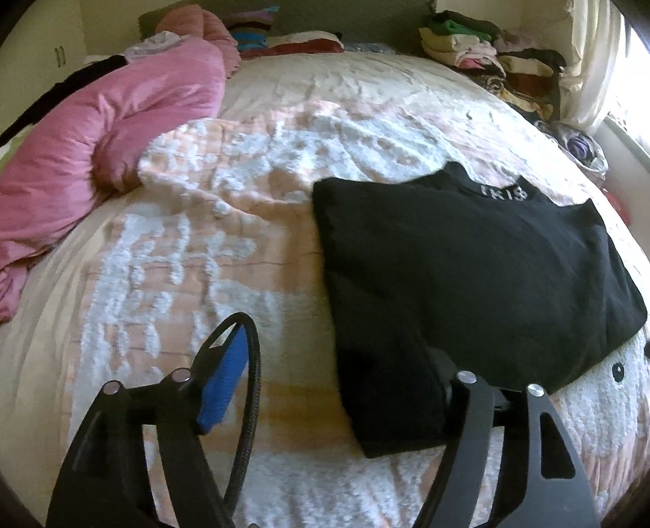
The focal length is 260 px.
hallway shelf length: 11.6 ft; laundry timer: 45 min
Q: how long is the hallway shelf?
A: 11.6 ft
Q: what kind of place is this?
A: it looks like a bedroom, with the camera facing a bed beside a window.
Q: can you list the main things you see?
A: there's a folded black top, a pink duvet or blanket, a patterned fluffy blanket, stacks of folded clothes, a curtain and two black gripper jaws.
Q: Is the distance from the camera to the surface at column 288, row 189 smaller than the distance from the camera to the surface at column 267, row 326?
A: no
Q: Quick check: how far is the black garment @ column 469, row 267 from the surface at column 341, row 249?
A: about 9.7 cm
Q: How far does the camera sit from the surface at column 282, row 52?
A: about 107.2 cm
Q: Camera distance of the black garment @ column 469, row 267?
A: about 16.9 cm
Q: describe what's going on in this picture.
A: a two-jawed black gripper is reaching over a bed covered with a peach and white patterned blanket. a black top with pale lettering at the neck lies folded in front of it, to the right. a bunched-up pink cover sits on the left, and folded clothes are piled at the far end near the window.
